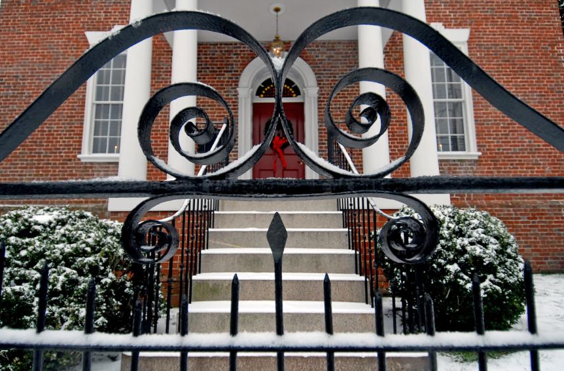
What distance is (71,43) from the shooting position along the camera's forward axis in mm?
8768

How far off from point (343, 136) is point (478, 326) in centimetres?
53

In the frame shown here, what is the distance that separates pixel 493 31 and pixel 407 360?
8.72 metres

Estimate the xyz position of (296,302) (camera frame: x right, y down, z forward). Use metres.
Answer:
(0.15, 1.19, 3.76)

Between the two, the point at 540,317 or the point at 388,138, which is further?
the point at 388,138

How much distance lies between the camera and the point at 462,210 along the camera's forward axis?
14.6ft

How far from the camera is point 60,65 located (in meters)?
8.65

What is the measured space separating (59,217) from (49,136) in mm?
6084

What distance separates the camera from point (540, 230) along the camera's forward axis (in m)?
7.74

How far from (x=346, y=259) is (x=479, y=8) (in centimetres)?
797

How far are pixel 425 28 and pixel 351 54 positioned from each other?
29.2 feet

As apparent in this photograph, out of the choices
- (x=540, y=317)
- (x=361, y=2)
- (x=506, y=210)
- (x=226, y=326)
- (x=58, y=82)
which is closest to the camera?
(x=58, y=82)

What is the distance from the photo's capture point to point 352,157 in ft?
27.5

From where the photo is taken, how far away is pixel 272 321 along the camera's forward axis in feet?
11.0

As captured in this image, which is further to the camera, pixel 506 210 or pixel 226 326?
pixel 506 210

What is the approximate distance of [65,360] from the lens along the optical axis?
9.82ft

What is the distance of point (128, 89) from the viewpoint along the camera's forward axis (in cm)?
662

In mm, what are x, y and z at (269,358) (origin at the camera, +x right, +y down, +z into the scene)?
(-96, 1380, 2953)

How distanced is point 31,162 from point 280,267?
31.2 feet

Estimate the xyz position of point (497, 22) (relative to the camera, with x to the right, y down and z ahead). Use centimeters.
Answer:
(517, -390, 881)

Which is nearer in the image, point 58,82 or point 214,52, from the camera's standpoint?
point 58,82

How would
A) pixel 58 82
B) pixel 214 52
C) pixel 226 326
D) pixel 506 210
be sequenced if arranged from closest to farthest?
pixel 58 82 < pixel 226 326 < pixel 506 210 < pixel 214 52

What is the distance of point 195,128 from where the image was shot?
3.61ft
